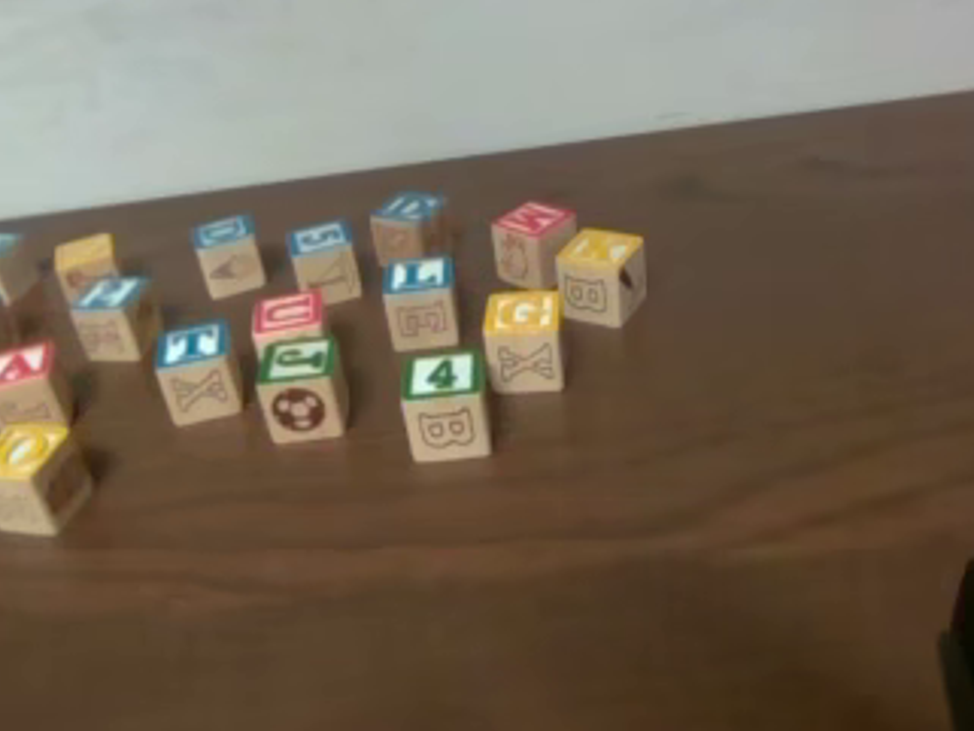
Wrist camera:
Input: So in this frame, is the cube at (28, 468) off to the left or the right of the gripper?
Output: left
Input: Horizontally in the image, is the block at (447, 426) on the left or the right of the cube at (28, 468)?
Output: right
